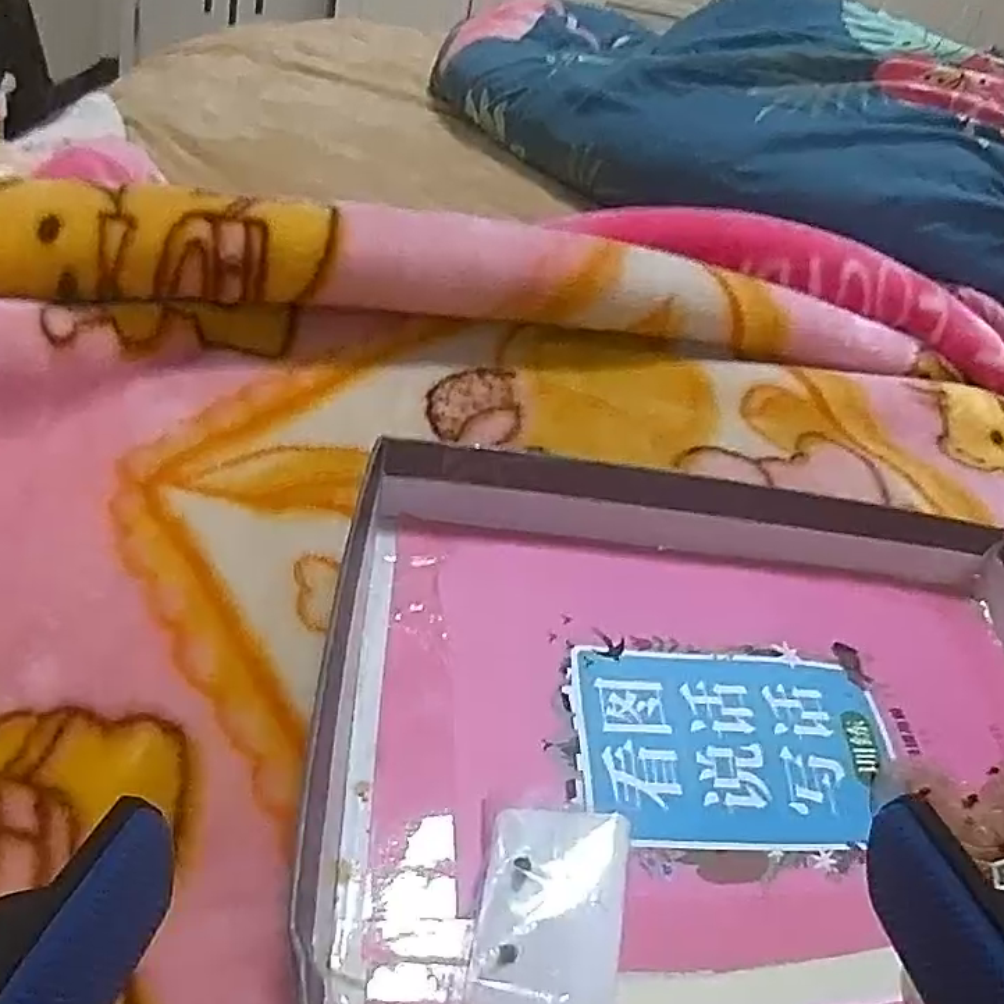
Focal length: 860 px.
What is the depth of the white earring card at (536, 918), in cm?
23.7
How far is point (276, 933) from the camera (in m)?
0.223
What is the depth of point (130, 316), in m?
0.390
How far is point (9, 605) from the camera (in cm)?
27.8
